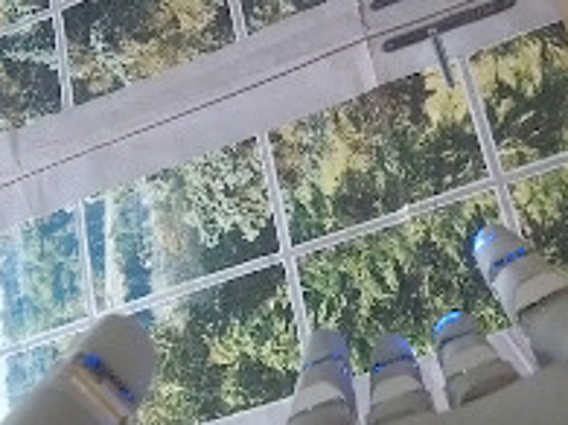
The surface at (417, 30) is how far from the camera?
23.5 inches
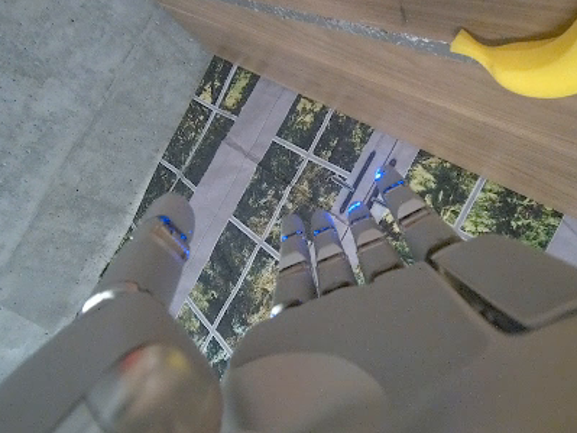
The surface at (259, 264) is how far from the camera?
26.4 inches
